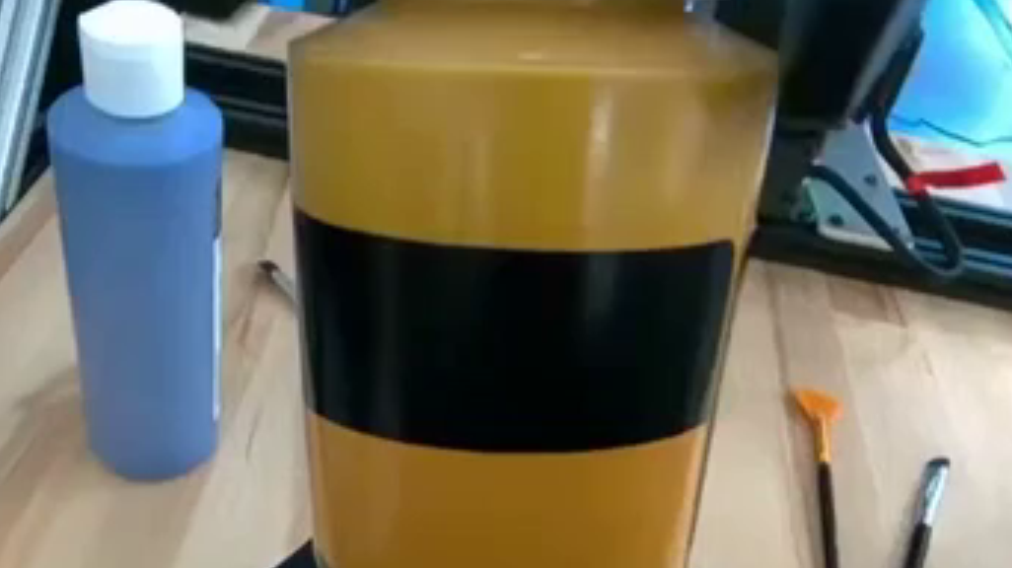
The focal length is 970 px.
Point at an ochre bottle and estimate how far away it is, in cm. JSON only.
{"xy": [534, 116], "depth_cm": 5.9}
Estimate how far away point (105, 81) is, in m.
0.256
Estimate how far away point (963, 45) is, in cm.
295.3
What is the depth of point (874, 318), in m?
0.488
